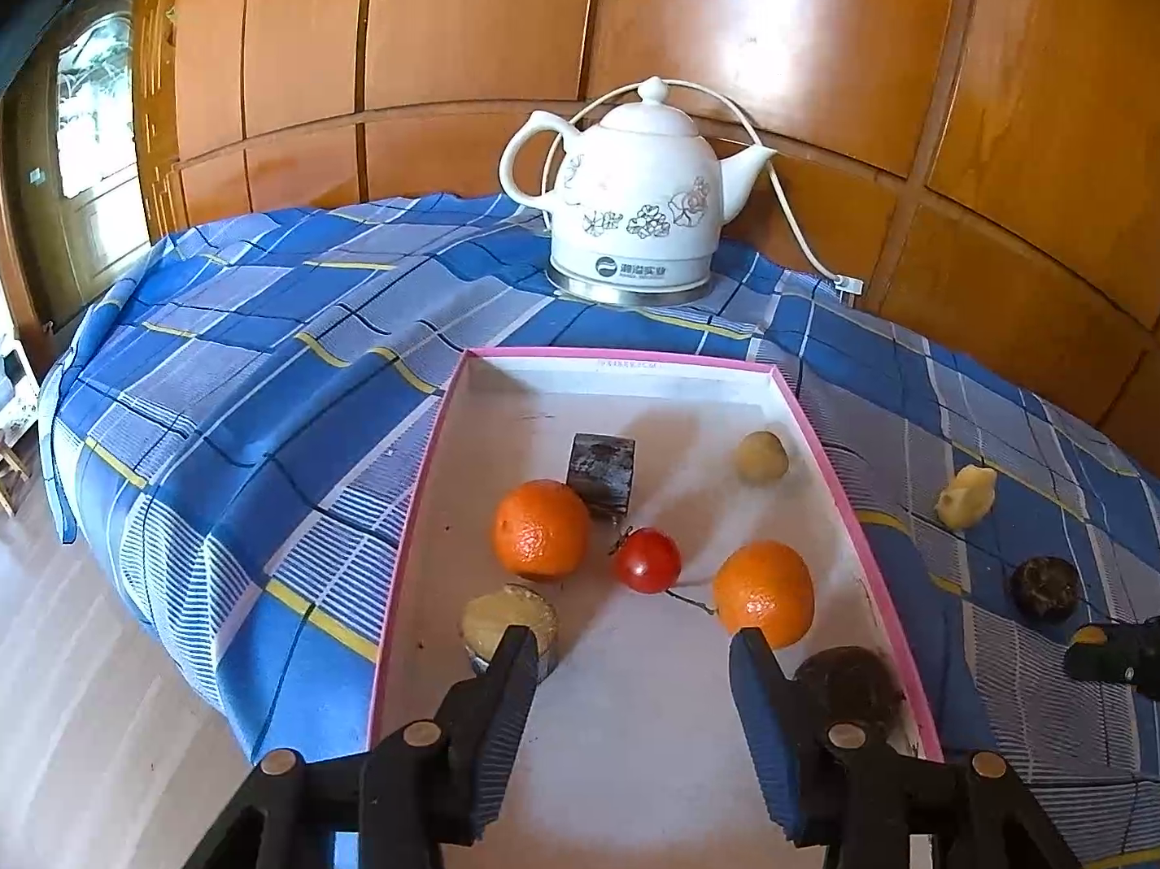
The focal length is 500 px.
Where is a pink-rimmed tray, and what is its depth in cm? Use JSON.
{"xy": [633, 866], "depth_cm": 13.2}
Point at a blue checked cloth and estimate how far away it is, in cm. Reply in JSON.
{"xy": [239, 411], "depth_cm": 24.0}
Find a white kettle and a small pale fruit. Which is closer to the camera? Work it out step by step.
White kettle: pixel (642, 198), depth ≈ 32.9 cm
Small pale fruit: pixel (759, 455), depth ≈ 24.7 cm
Depths: 24.7 < 32.9
Closer to the camera: small pale fruit
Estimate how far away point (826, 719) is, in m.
0.081
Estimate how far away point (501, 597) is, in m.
0.168
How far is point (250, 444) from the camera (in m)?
0.235
